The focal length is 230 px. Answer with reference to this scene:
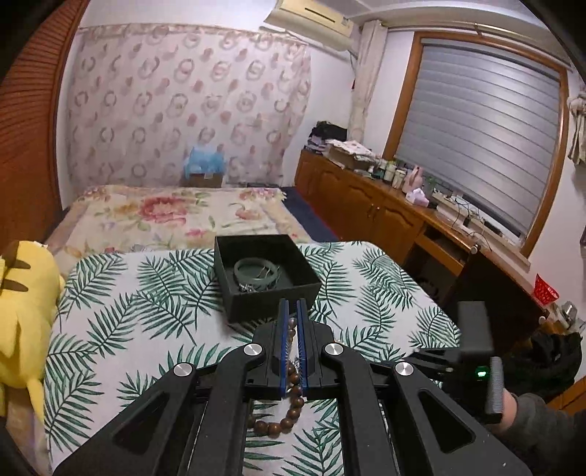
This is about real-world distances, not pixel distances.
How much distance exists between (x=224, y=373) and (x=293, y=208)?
1359 millimetres

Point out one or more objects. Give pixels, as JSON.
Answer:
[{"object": "green bangle", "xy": [256, 273]}]

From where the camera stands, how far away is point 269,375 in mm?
71

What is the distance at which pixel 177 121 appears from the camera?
60.36 inches

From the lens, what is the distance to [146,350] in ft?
0.681

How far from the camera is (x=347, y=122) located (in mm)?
2178

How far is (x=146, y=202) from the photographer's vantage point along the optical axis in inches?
40.39

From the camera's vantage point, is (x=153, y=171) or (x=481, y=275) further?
(x=153, y=171)

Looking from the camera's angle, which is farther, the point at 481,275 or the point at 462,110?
the point at 462,110

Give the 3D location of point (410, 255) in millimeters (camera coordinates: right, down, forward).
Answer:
(783, 41, 1354)

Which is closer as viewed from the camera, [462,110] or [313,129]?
[462,110]

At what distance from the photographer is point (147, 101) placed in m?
1.279

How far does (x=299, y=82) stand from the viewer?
1772 millimetres

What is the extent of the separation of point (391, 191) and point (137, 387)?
5.623 ft

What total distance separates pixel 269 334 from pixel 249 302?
184 mm

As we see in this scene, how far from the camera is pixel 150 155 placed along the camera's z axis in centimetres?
157.3

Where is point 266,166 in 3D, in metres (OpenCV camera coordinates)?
(-0.270, -0.835, 2.158)

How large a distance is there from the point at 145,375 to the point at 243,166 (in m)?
2.133
